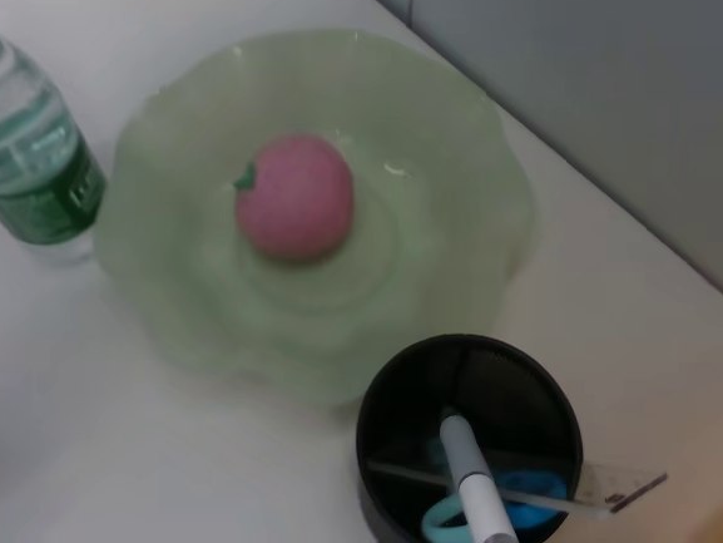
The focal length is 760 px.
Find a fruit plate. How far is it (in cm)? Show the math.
Pixel: (444, 210)
Edges: (116, 156), (513, 265)
Size in the image = sqrt((513 - 116)^2 + (265 - 156)^2) = 412 px
Real size ≈ 21.2 cm
Depth = focal length * real size / size in the image = 760 * 21.2 / 412 = 39.1 cm
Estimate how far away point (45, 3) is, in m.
0.522
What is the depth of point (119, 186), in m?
0.394
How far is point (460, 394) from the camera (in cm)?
33.6
